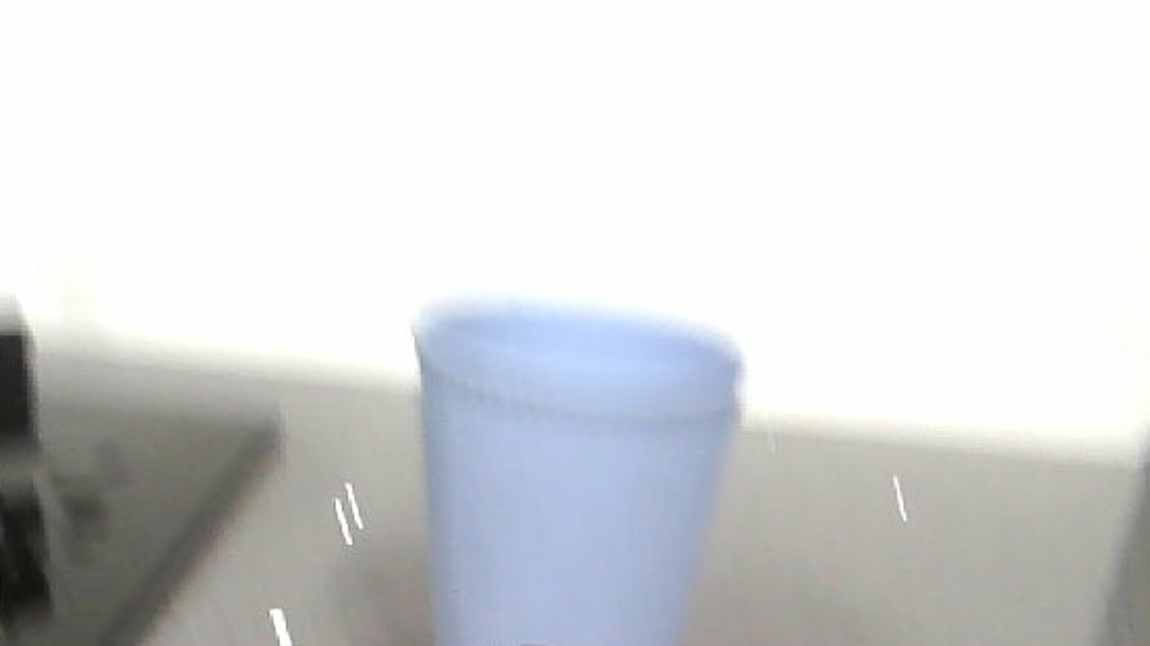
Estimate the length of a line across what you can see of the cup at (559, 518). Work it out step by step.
Actual size ≈ 6.7 cm
Opposite edges: (428, 485), (701, 554)
Size in pixels = √((701 - 428)² + (554 - 485)²) = 282 px
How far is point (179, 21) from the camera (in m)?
0.520
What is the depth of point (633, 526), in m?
0.224
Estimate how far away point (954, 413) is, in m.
0.573
